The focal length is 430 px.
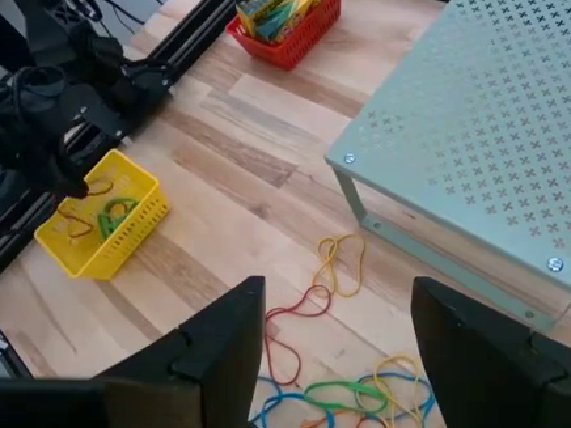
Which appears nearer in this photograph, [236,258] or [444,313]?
[444,313]

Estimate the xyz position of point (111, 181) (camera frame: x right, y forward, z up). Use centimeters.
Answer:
(-23.9, 59.3, 4.5)

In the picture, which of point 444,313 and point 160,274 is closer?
point 444,313

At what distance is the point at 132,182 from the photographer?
0.594m

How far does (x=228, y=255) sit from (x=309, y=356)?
0.158m

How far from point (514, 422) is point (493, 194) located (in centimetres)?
27.0

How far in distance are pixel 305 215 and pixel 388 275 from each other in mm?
123

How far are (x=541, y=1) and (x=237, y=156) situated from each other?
0.377 m

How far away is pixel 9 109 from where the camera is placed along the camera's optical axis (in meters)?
0.413

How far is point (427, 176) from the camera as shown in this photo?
0.325 m

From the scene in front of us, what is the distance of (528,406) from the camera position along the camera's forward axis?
0.059 meters

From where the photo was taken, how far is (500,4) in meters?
0.380

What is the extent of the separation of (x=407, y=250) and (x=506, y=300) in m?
0.104

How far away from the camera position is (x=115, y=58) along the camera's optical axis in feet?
2.009

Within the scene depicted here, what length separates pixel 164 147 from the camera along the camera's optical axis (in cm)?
63.7

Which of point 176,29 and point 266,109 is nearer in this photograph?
point 266,109

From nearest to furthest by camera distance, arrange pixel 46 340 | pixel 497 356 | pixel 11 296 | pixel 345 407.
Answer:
pixel 497 356 → pixel 345 407 → pixel 46 340 → pixel 11 296

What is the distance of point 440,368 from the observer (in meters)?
0.087

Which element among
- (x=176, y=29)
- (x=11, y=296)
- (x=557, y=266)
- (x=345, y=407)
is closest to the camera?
(x=557, y=266)

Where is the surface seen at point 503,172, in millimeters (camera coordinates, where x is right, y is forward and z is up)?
(160, 307, 31)

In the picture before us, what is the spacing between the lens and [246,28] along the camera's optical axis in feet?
1.969

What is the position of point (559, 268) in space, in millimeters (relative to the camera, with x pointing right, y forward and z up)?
(176, 265, -35)

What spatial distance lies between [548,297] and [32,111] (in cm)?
51.7
